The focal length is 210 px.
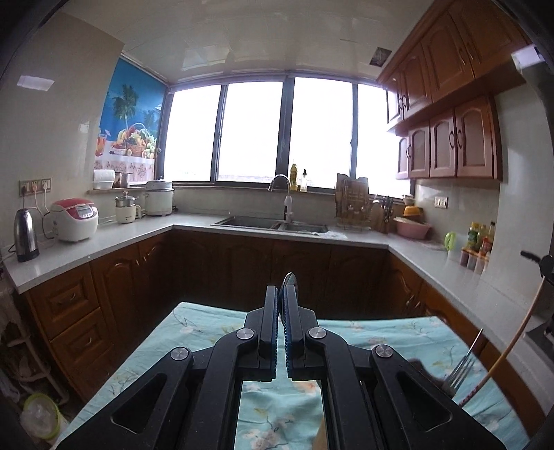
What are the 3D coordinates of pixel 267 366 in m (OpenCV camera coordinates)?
(-0.004, 0.046, 0.068)

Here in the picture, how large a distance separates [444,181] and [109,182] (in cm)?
264.5

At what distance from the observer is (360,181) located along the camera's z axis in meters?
1.559

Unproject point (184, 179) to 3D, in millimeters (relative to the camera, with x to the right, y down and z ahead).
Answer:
(-977, -600, 2010)

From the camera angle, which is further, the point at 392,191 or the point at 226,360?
the point at 392,191

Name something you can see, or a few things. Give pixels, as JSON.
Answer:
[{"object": "table", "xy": [215, 332]}, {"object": "fork", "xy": [462, 370]}, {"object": "spoon", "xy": [289, 279]}, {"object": "sink", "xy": [270, 223]}]

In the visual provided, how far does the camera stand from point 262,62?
55.63 inches

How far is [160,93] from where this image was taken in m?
1.649

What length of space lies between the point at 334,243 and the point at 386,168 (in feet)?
3.581

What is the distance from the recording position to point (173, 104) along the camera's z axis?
6.075 feet

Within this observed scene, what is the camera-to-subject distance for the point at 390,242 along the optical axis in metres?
1.242

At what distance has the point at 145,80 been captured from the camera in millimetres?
1348

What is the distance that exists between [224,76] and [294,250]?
1.832 m

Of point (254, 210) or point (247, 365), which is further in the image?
point (254, 210)

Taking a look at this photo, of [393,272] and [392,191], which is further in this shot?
[392,191]

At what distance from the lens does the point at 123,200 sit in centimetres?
121.8

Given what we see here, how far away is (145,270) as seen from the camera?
3.651 feet

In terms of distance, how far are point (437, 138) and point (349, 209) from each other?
2.930 ft
